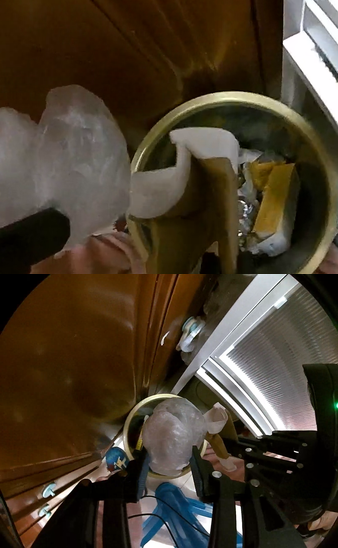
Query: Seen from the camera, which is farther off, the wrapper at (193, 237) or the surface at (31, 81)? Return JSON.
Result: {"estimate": "surface at (31, 81)"}
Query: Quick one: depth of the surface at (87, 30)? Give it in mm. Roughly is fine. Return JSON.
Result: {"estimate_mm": 194}
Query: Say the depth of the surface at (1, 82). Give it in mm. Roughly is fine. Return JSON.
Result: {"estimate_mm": 191}
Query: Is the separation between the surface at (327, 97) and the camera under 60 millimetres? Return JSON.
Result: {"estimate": false}
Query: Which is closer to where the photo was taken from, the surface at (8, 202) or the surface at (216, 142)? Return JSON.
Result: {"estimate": "surface at (8, 202)"}
